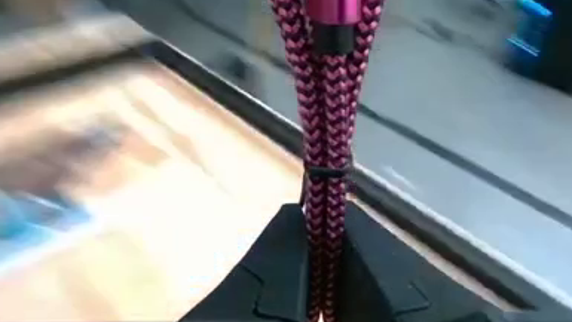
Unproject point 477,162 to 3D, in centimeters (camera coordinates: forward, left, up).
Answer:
(198.4, -77.5, -0.4)

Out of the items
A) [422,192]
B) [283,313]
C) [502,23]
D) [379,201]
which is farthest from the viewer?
[502,23]

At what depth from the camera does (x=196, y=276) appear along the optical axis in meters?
0.393

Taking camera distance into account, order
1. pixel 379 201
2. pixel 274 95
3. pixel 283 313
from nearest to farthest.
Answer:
1. pixel 283 313
2. pixel 379 201
3. pixel 274 95

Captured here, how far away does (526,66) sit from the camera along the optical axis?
2720 millimetres

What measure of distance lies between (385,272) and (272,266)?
0.017m

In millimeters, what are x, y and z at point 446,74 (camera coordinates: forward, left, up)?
(2625, -867, 470)

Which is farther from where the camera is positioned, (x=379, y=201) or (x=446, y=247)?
(x=379, y=201)

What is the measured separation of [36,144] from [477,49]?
287.9cm

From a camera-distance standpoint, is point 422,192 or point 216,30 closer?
point 422,192

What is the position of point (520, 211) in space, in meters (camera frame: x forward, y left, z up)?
(1.751, -0.834, -0.178)

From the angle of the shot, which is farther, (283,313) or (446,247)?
(446,247)

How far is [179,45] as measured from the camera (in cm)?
275.3

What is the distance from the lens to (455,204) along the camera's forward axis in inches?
69.53

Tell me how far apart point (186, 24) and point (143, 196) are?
2.762m

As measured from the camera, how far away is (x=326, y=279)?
91 mm

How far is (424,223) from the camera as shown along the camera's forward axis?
0.436m

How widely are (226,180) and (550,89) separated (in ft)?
8.294

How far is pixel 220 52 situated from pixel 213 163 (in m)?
2.291

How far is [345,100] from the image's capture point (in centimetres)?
8.1

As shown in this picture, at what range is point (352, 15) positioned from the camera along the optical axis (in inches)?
2.91

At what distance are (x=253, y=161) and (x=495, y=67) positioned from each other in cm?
256.8

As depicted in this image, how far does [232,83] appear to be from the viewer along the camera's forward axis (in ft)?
2.092
